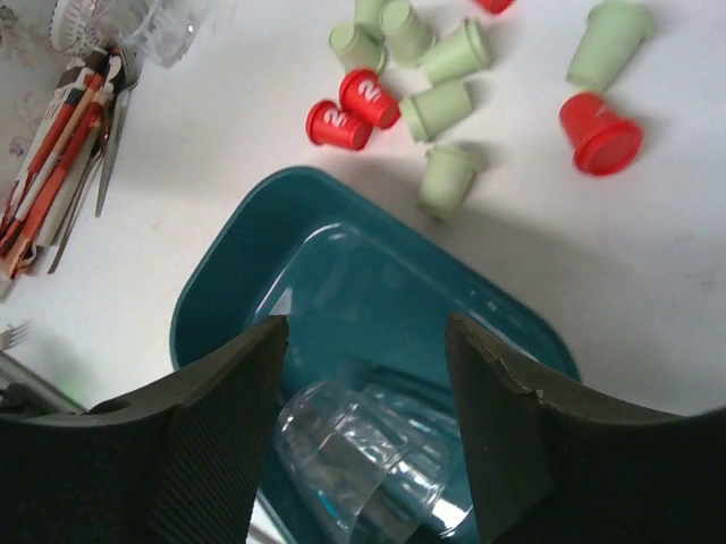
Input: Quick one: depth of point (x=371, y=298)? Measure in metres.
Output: About 0.304 metres from the camera.
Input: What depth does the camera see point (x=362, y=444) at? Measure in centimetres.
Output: Point (x=362, y=444) sits about 27.0 centimetres away.
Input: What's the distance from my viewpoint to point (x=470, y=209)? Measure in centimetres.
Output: About 28.7 centimetres.
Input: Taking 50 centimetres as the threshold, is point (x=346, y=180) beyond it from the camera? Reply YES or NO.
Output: NO
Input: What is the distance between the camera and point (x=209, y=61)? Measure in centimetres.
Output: 48.3 centimetres from the camera.
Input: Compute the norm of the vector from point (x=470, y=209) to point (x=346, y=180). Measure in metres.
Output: My estimate is 0.104 metres.
